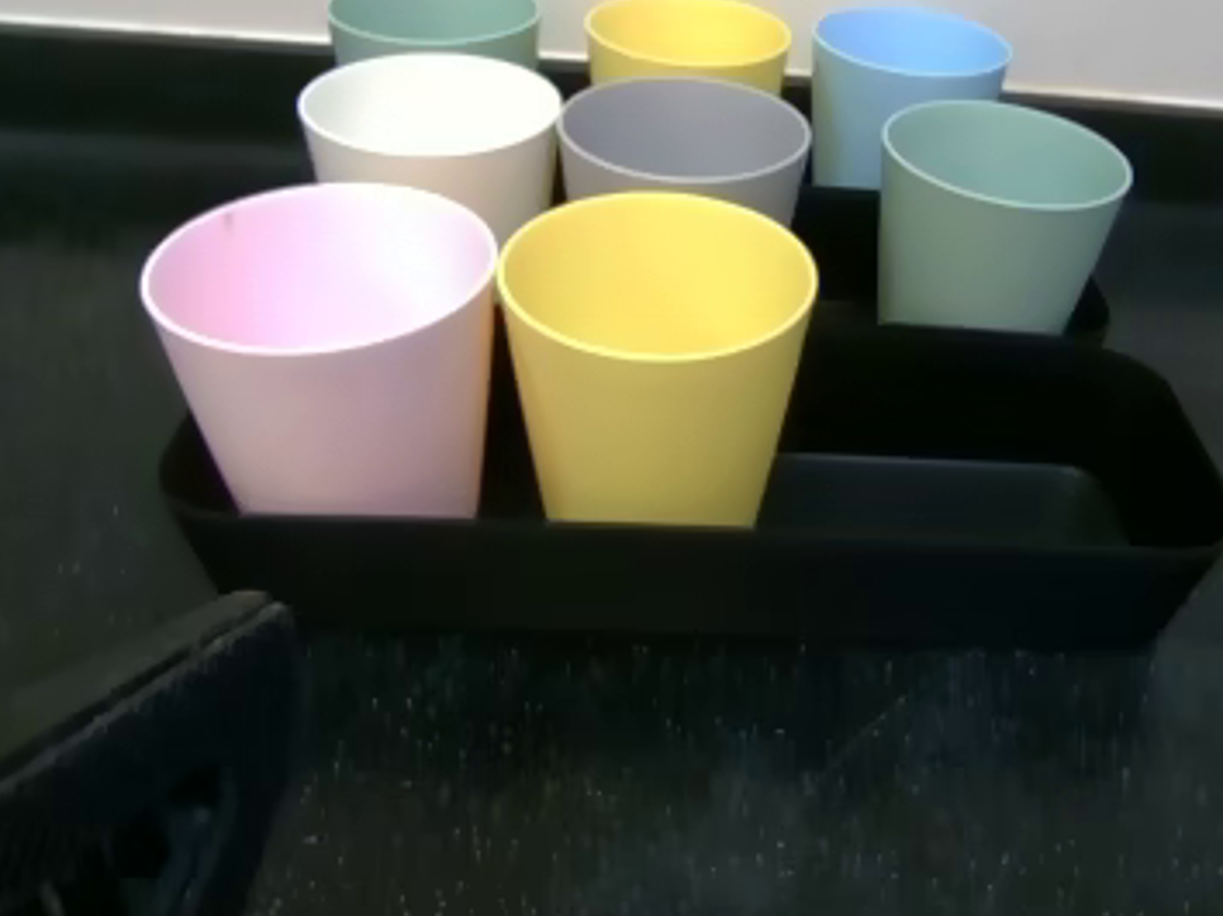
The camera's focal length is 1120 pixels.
If something were placed exactly halfway between the yellow cup at (654, 281) and the green cup at (979, 202), would it appear to the right of the yellow cup at (654, 281)?
Answer: yes
If you scatter-plot the objects' pixel coordinates on matplotlib's default y-up axes without inverting them, which of the blue cup at (893, 77) or the yellow cup at (654, 281) is plotted lower?
Answer: the blue cup
If x runs from the photo's left edge rightward, is the yellow cup at (654, 281)'s x minus the pink cup at (319, 288)'s x negative?
Answer: no
If the photo were mistakenly rotated 180 degrees and then flipped top-to-bottom, which side of centre would the pink cup at (319, 288) be on, right or left?
Answer: right
